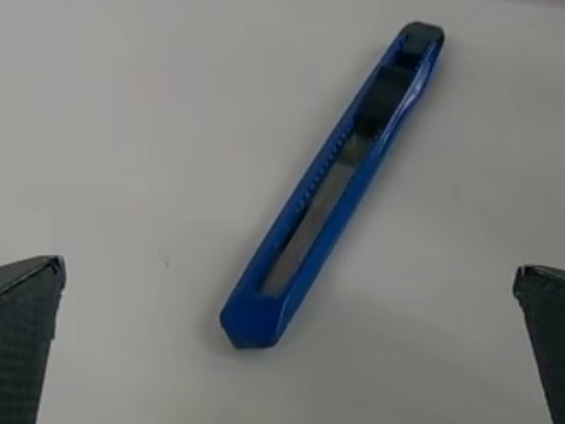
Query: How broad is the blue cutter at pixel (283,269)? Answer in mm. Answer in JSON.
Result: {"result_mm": 15}
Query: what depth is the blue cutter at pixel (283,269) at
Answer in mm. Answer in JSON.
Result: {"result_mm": 151}
